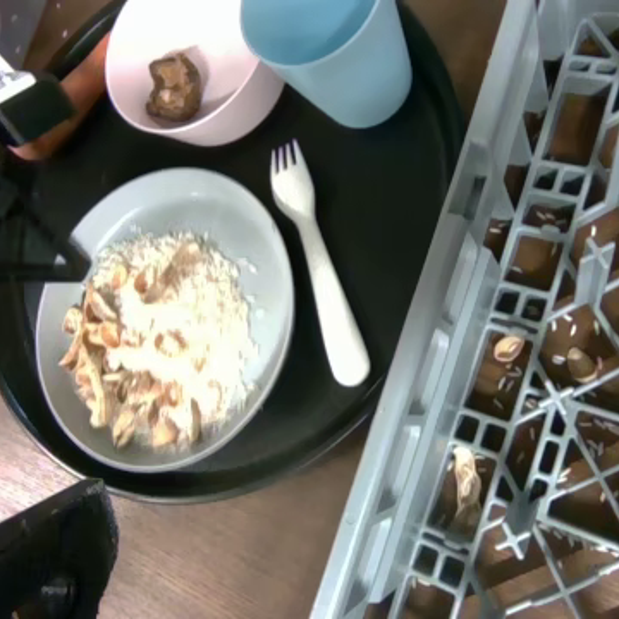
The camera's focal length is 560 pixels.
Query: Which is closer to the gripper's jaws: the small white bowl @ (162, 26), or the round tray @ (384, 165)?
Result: round tray
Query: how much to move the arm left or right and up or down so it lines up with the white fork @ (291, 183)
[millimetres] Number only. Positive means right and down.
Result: (-54, +0)
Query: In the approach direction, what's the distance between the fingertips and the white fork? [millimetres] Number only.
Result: 266
